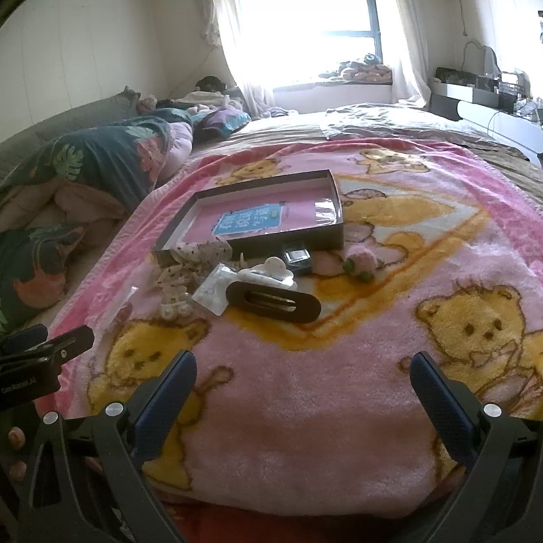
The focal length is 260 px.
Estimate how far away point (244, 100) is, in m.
2.174
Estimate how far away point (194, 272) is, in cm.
31.8
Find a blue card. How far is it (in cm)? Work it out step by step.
Pixel: (261, 218)
Opposite edges: (213, 228), (281, 213)
Size in the image = √((281 - 213)² + (228 - 213)²) = 70 px
Real size ≈ 12.5 cm
Depth = focal length × real size / size in the image = 260 × 12.5 / 70 = 46.4 cm
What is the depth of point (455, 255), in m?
0.318
